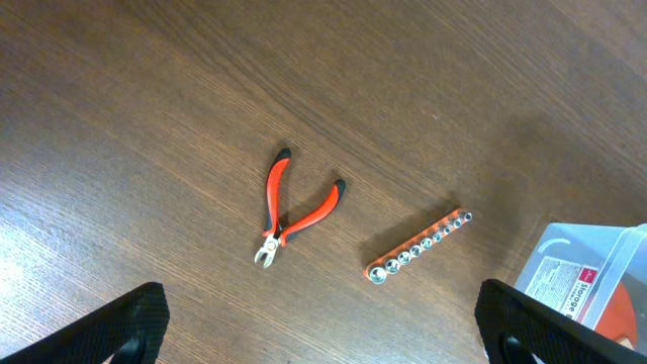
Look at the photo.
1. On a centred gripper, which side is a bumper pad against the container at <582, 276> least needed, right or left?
left
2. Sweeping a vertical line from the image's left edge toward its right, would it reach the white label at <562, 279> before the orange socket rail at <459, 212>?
no
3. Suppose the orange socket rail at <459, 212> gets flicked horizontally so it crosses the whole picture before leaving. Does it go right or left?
left
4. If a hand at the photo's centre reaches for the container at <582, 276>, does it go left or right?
right
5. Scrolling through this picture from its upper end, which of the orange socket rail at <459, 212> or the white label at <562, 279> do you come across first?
the orange socket rail
